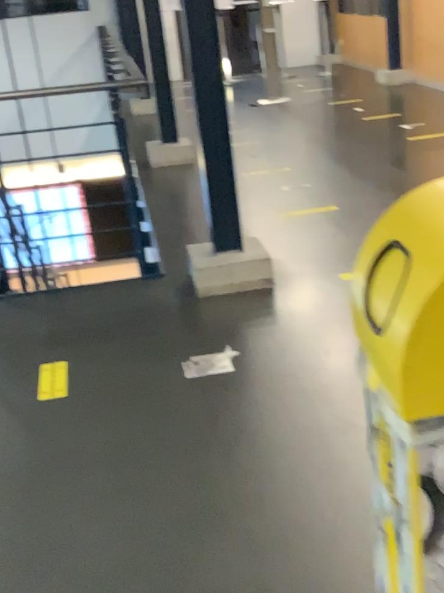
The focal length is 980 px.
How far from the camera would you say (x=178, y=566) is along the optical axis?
99.9 inches

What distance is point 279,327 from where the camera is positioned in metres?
4.25

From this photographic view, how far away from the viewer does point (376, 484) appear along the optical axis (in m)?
1.58

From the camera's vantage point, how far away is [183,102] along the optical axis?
4820 millimetres

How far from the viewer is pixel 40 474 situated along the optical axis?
3.15m

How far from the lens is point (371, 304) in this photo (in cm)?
146

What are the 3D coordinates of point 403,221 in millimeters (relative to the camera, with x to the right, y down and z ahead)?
(285, -117, 1537)

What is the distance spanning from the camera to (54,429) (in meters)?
3.49

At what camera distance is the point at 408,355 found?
1393 millimetres

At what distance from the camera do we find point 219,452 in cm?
316
